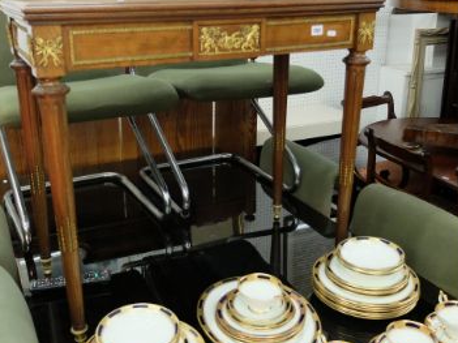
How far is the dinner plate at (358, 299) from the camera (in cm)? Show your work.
Endpoints: (311, 281), (420, 298)
True size ≈ 27.0 cm
Size in the image = √((420 − 311)² + (298 − 281)²) = 110 px
Focal length ≈ 540 px
Depth = focal length × true size ÷ size in the image = 540 × 27.0 ÷ 110 = 132.5 cm
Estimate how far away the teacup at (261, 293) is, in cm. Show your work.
Endpoints: (237, 293), (283, 293)
True size ≈ 10.5 cm
Size in the image = 283 − 237 = 46 px
Depth = focal length × true size ÷ size in the image = 540 × 10.5 ÷ 46 = 123.3 cm
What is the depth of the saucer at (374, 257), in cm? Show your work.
Endpoints: (334, 251), (404, 255)
True size ≈ 18.2 cm
Size in the image = √((404 − 334)² + (255 − 251)²) = 70 px
Depth = focal length × true size ÷ size in the image = 540 × 18.2 ÷ 70 = 140.4 cm
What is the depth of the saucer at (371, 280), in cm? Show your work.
Endpoints: (324, 269), (406, 283)
True size ≈ 21.0 cm
Size in the image = √((406 − 324)² + (283 − 269)²) = 83 px
Depth = focal length × true size ÷ size in the image = 540 × 21.0 ÷ 83 = 136.6 cm
